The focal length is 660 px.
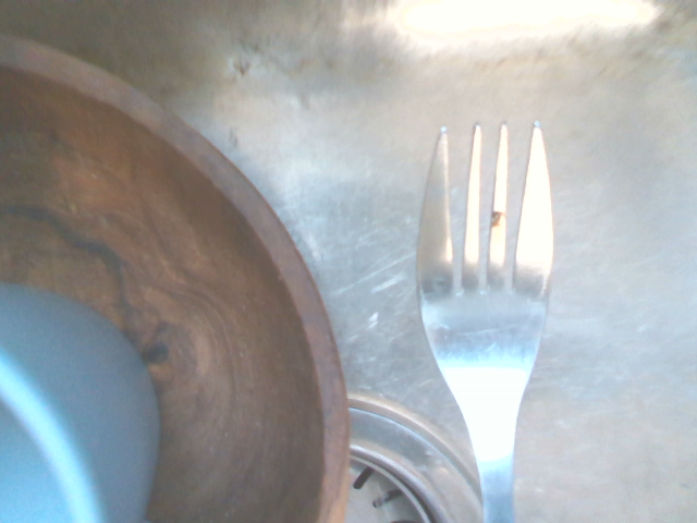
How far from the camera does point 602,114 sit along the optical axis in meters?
0.233

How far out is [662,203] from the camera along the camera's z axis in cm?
23.4

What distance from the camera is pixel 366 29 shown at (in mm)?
231

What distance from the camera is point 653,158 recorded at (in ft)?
0.767

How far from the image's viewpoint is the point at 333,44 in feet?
0.759

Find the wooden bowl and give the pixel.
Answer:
(267,234)

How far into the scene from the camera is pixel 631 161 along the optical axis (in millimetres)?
234

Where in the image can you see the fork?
(490, 381)

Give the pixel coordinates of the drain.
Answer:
(441, 463)
